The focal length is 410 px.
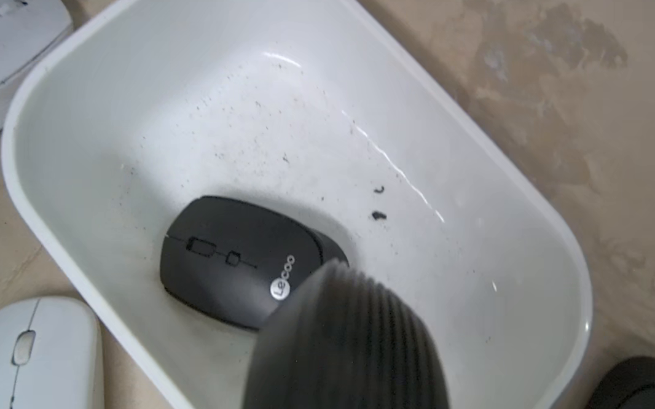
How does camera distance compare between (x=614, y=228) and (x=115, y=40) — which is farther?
(x=614, y=228)

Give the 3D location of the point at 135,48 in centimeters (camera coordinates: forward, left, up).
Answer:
(22.0, 9.3, 7.0)

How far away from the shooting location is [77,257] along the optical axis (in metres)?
0.180

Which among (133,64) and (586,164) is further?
(586,164)

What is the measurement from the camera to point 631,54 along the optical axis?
27.6 cm

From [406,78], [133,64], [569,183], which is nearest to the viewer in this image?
[406,78]

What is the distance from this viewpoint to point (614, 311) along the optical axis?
230mm

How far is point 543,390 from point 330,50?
0.190 m

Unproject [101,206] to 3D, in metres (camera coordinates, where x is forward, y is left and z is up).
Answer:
(0.242, 0.124, -0.002)

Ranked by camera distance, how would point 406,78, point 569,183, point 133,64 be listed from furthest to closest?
point 569,183, point 133,64, point 406,78

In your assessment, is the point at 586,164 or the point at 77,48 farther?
the point at 586,164

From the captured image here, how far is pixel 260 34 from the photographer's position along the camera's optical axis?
258 mm

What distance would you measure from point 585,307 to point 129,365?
0.229 meters

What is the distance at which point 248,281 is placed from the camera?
0.206 meters

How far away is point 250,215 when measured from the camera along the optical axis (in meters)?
0.219

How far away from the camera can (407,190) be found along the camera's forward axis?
0.250 meters

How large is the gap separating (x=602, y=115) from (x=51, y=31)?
337 millimetres

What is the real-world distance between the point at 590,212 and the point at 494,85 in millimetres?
97

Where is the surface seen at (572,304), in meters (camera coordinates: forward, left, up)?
(0.170, -0.108, -0.041)

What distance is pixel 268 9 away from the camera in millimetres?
240

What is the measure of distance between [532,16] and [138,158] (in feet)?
0.878

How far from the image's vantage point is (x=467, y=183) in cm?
20.4

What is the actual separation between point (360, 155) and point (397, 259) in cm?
6.4
